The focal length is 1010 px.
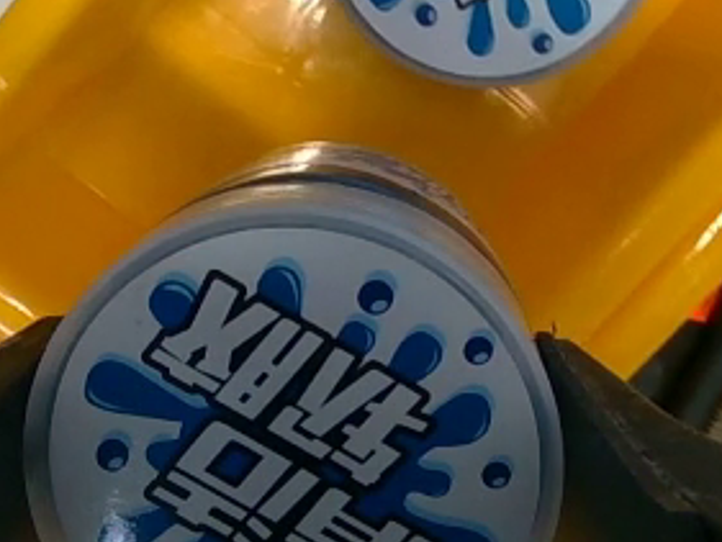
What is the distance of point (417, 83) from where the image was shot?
25.2 cm

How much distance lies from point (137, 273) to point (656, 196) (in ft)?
0.348

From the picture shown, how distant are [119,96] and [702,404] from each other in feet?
0.546

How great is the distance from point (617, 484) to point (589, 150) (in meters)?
0.143

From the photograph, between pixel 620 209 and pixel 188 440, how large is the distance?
0.103m

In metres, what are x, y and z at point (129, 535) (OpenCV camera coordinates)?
(-0.027, 0.031, 0.120)

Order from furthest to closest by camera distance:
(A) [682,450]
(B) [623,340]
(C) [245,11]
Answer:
1. (C) [245,11]
2. (B) [623,340]
3. (A) [682,450]

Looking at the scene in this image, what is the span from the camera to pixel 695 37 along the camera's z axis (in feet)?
0.724

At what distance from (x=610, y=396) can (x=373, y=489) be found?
0.095 feet

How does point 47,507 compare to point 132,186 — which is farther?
point 132,186

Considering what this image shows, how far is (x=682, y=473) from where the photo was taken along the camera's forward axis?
0.091m

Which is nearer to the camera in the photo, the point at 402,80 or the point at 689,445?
the point at 689,445

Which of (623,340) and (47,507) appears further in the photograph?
(623,340)

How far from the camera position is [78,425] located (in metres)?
0.117

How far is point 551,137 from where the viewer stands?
254mm

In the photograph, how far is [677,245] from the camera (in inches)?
7.30

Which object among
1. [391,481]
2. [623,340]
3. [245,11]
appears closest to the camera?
[391,481]

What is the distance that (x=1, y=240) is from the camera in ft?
0.640

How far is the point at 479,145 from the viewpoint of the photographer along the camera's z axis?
25.6 centimetres

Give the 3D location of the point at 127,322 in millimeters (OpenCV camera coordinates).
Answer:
(-26, 6, 114)

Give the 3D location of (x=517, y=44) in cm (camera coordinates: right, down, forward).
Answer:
(2.8, -4.1, 18.1)

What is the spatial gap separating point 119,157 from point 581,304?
12.7 centimetres

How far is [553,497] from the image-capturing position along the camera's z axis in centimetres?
11.9
